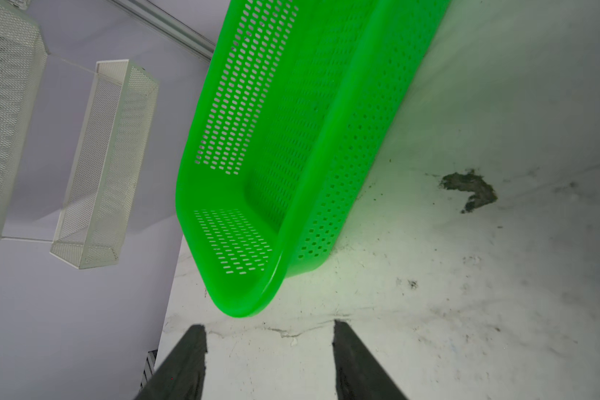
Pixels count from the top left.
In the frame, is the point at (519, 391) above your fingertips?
No.
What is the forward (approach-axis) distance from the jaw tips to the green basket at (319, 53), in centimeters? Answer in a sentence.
The along-axis distance from the fingertips to the green basket at (319, 53) works out to 28.5 cm.
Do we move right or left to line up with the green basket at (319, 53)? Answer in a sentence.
In the photo, the green basket at (319, 53) is found to the right of the gripper.
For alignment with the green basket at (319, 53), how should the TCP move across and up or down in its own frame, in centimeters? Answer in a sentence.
The sideways and vertical offset from the gripper's axis to the green basket at (319, 53) is 7.1 cm right and 9.8 cm up.
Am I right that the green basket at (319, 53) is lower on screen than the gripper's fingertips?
No.
